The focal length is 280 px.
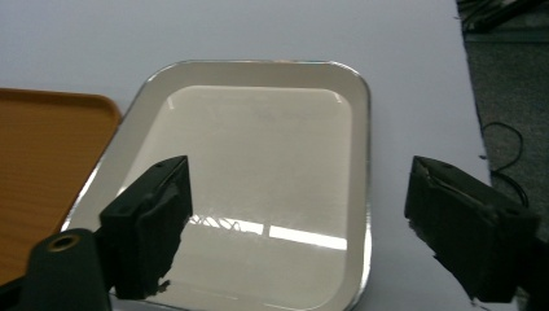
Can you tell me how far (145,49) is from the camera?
0.25 metres

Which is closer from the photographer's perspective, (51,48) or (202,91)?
(202,91)

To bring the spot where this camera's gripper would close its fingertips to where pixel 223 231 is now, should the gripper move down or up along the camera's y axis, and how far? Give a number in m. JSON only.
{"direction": "down", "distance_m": 0.034}

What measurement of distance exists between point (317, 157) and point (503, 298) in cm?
10.9

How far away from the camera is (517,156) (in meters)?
0.81

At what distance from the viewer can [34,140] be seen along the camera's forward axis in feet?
0.66

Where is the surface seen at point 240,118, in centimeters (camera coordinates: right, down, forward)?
(-2.3, -2.5, 19.0)

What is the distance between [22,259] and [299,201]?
0.511ft

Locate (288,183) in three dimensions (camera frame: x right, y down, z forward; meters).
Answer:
(0.008, 0.016, 0.160)

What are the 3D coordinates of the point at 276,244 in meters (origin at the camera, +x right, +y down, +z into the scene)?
(0.001, 0.045, 0.143)

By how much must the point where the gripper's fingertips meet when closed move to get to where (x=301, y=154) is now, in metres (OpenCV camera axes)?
(0.007, -0.007, 0.056)

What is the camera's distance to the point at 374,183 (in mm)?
155

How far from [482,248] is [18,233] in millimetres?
222

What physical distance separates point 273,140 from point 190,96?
3.02 inches

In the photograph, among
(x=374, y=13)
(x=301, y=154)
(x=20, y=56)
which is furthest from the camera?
(x=20, y=56)

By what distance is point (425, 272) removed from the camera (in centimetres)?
12.9

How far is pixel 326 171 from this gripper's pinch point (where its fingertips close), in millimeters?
53

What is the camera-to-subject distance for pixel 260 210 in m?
0.15

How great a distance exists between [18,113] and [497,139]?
1089mm

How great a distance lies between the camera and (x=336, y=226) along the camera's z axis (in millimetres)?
144

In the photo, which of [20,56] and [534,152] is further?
[534,152]

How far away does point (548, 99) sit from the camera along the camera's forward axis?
90.7 cm

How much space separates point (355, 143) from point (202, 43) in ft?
0.52

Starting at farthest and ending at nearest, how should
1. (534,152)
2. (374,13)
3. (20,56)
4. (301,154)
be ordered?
(534,152) → (20,56) → (374,13) → (301,154)

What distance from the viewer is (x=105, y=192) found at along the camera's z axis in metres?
0.16

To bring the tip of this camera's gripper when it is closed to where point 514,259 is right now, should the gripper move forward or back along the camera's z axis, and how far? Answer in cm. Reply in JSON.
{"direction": "back", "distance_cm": 5.1}

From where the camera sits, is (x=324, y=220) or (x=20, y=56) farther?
(x=20, y=56)
